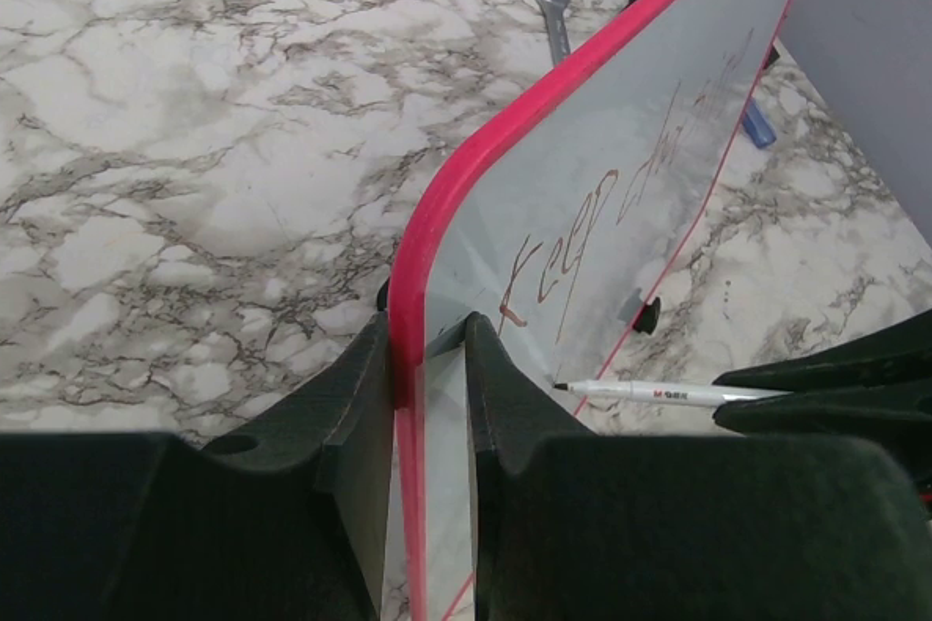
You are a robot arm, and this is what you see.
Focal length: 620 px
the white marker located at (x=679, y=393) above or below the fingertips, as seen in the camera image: below
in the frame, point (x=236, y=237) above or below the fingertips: above
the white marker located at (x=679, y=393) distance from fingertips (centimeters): 17.7
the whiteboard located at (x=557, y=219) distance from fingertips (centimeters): 5.2
